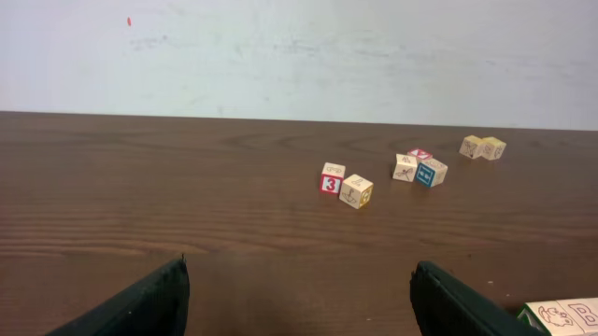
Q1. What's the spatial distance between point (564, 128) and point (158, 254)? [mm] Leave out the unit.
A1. 874

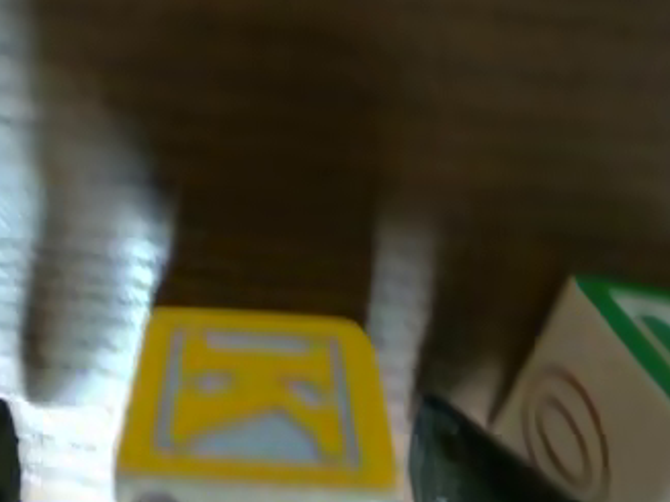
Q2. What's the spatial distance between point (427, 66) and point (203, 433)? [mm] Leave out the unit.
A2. 48

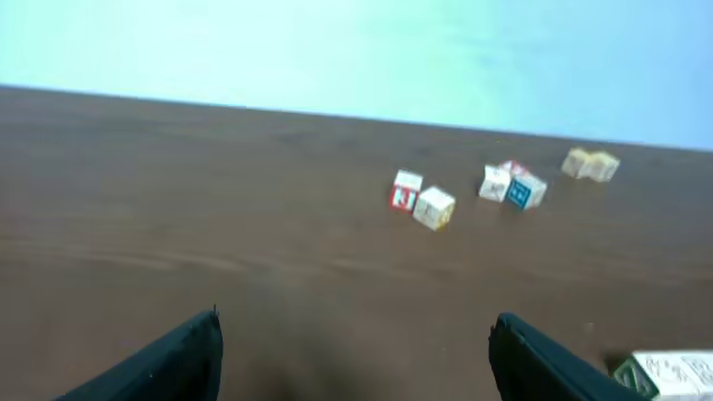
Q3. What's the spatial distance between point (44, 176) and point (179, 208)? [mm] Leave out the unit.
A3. 154

